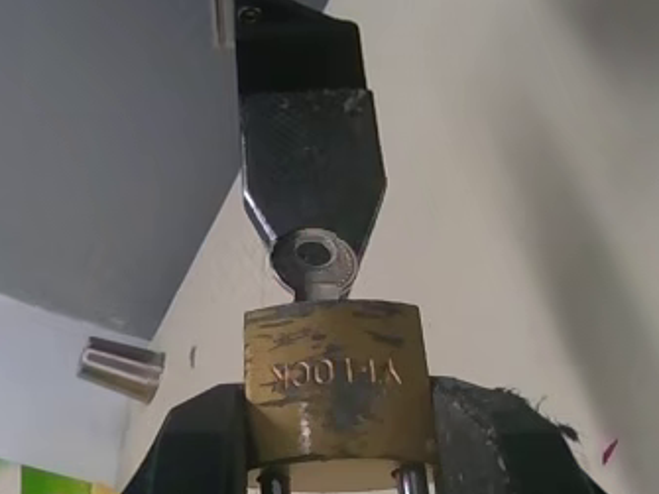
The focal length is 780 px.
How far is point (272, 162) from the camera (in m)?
0.121
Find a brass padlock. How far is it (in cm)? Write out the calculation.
Position in the image: (337, 378)
Endpoints: (332, 301), (344, 489)
Span in pixels = √((344 - 332)² + (489 - 301)²) = 188 px
True span ≈ 2.5 cm
Depth = focal length × true span / span in pixels = 780 × 2.5 / 188 = 10.4 cm
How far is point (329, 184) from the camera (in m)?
0.119
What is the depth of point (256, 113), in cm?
13.5
